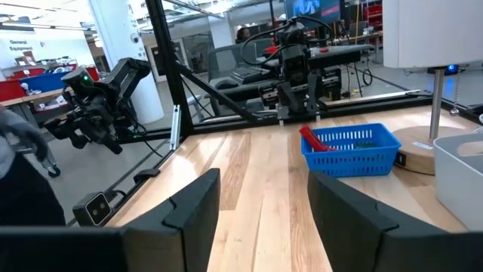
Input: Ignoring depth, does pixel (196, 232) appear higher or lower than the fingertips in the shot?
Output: Lower.
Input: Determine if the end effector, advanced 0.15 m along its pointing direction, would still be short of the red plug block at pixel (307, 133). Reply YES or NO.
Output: YES.
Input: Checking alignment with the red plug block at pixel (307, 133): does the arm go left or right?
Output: Right.
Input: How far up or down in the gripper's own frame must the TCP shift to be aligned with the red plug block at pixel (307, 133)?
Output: Down by 0.104 m.
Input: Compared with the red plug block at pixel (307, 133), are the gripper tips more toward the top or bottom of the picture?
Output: Bottom.
